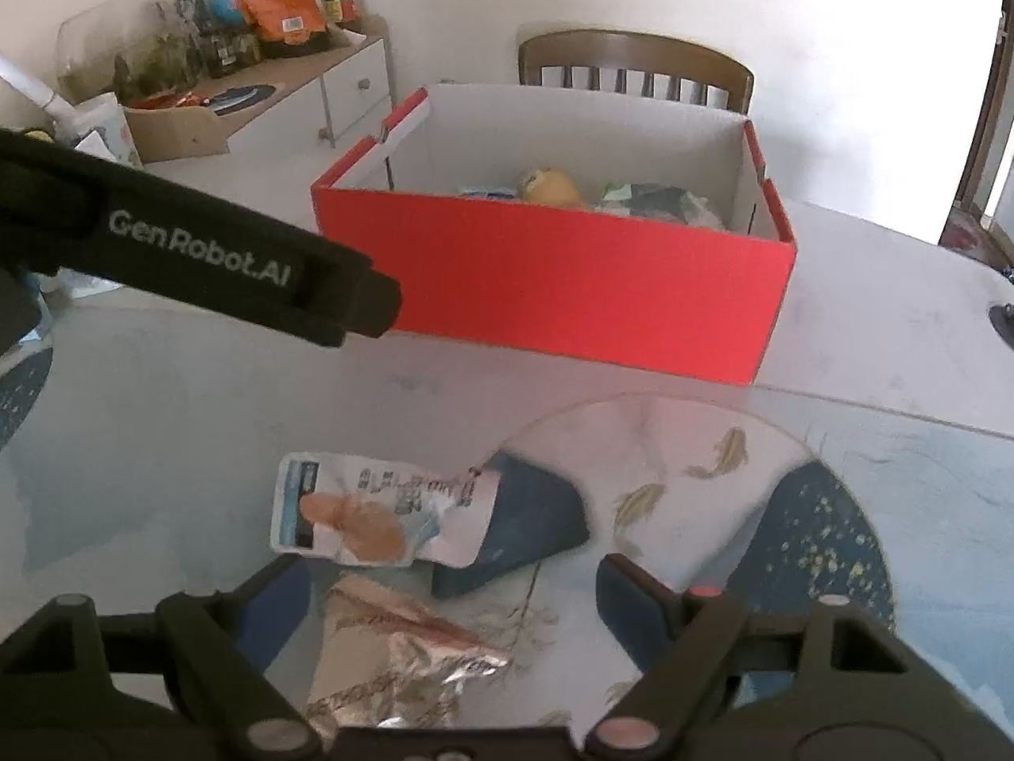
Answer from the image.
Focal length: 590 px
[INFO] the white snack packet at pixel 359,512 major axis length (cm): 10.7
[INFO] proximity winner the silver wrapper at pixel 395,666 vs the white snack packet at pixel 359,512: silver wrapper
